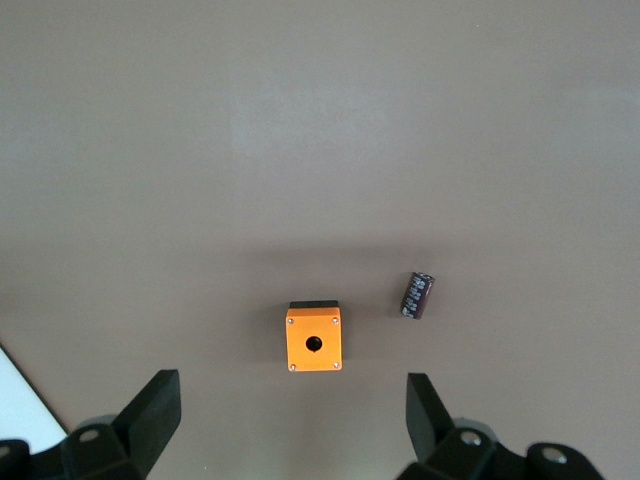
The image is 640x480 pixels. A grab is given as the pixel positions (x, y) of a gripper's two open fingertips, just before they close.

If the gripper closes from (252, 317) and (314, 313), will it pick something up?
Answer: No

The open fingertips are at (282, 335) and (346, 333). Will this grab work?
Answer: Yes

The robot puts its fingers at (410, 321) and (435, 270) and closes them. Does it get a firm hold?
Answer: Yes

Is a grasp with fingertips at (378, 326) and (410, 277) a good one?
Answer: No

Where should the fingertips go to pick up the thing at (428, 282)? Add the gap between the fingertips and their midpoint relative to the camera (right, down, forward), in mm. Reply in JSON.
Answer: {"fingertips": [[400, 287], [431, 299]], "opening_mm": 48, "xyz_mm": [133, 74, 554]}

